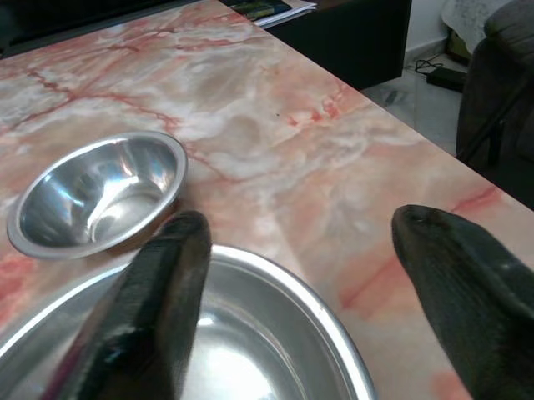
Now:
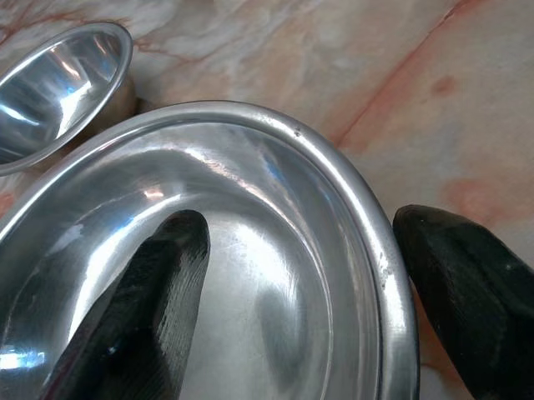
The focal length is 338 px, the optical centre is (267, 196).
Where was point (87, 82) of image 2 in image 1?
[134, 176]
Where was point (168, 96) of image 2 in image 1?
[203, 207]
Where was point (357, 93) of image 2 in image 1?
[369, 260]
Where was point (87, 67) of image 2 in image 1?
[140, 165]
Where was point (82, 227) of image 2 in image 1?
hidden
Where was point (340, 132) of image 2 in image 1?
[349, 294]
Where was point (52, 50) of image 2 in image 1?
[115, 143]
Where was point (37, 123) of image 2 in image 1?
[81, 202]
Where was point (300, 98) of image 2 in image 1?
[320, 248]
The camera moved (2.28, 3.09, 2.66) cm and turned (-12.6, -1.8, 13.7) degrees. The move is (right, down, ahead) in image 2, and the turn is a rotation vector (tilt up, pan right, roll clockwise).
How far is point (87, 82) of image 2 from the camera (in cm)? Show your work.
Same point in image 1: (134, 176)
Lens distortion: small
Without the rotation = (134, 176) rotated by (12.6, 1.8, -13.7) degrees = (133, 133)
Shift in y = 133 - 82 = 51 px
Pixels from centre = 133 - 196 = -63 px
Depth = (focal length * move down - pixels from centre * move ahead) / shift = (338 * 3.09 - (-63) * 2.66) / 51 = (1044.42 - (-167.58)) / 51 = 1212 / 51 = 23.8 cm
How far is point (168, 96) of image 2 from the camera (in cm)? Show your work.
Same point in image 1: (203, 207)
Lens distortion: small
Without the rotation = (203, 207) rotated by (12.6, 1.8, -13.7) degrees = (209, 147)
Shift in y = 147 - 96 = 51 px
Pixels from centre = 147 - 196 = -49 px
Depth = (focal length * move down - pixels from centre * move ahead) / shift = (338 * 3.09 - (-49) * 2.66) / 51 = (1044.42 - (-130.34)) / 51 = 1174.76 / 51 = 23.0 cm
